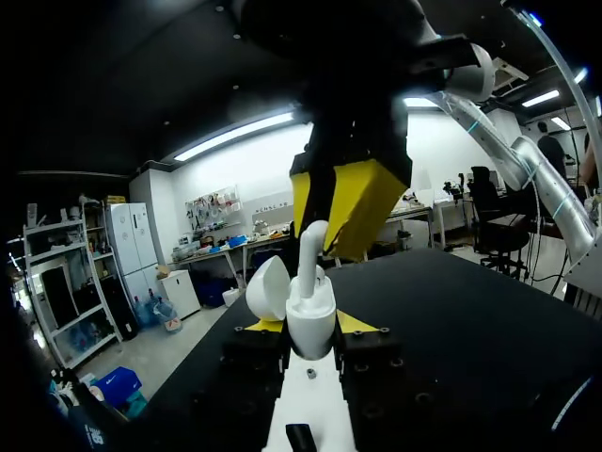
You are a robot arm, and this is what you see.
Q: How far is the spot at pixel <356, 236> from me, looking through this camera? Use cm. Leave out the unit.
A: 7.3
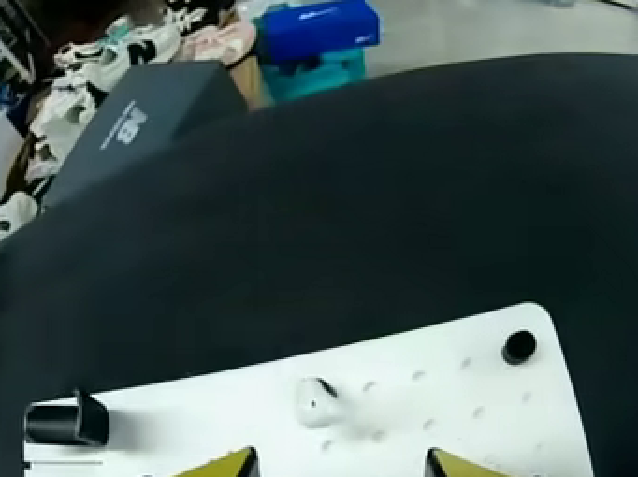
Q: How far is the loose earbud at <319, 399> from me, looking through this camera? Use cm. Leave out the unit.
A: 11.6
